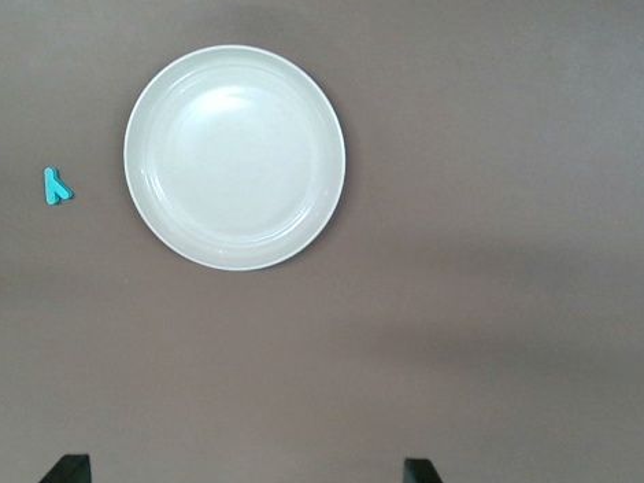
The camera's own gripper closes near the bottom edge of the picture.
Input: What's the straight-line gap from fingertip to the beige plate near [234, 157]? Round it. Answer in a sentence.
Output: The beige plate near [234, 157] sits 37 cm from the gripper's fingertips.
